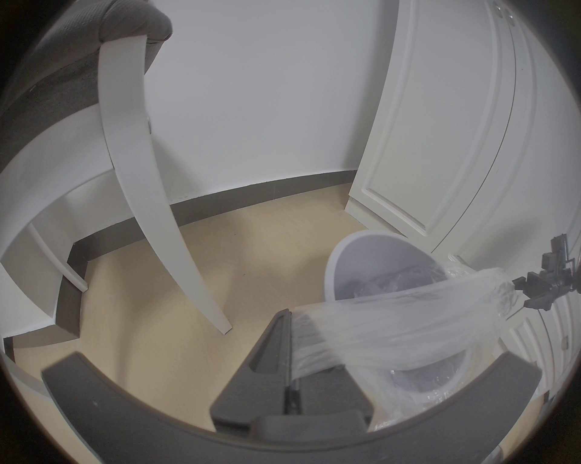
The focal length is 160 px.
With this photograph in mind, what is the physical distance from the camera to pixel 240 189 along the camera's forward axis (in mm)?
560

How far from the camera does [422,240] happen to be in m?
0.434

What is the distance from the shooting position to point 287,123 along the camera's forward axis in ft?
1.616

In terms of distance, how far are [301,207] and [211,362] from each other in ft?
2.020

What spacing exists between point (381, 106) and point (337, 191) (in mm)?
504

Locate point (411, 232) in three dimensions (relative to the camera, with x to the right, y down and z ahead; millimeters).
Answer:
(424, 0, 464)

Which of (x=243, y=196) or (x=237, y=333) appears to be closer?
(x=237, y=333)

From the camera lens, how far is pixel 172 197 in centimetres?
42.6

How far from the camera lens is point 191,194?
461mm

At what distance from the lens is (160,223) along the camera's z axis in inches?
3.64

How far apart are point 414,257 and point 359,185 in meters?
0.442

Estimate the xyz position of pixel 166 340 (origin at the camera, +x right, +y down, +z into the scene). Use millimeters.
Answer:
(-271, 237, 243)

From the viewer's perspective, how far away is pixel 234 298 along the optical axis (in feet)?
1.162

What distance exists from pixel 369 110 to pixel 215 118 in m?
0.776

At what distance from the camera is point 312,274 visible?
0.439 metres

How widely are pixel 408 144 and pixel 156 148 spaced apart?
738 mm

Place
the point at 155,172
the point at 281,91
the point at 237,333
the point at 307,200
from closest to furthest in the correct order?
the point at 155,172 < the point at 237,333 < the point at 281,91 < the point at 307,200

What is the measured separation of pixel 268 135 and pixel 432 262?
0.569 metres

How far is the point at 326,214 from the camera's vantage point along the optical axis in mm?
669

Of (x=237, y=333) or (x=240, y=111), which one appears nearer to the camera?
(x=237, y=333)

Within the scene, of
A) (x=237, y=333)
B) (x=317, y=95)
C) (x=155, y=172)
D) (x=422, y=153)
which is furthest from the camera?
(x=317, y=95)

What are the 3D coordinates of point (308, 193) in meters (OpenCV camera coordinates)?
(0.094, -0.200, 0.783)

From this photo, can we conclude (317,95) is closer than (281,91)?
No
